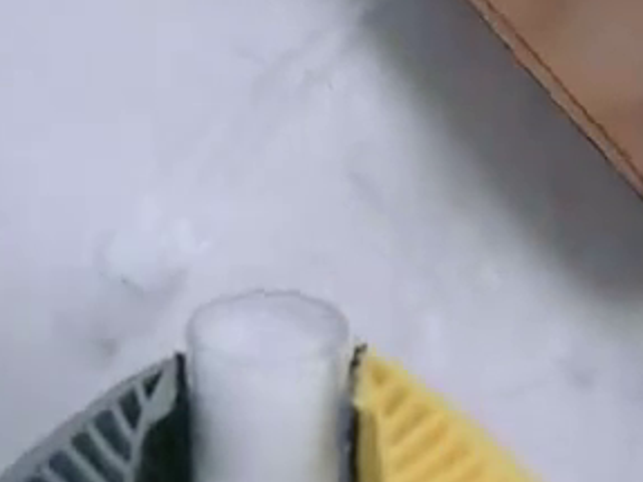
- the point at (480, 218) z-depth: 300 millimetres
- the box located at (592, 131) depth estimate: 272 millimetres
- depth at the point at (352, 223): 312 millimetres
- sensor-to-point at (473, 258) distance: 301 millimetres
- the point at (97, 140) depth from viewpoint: 339 millimetres
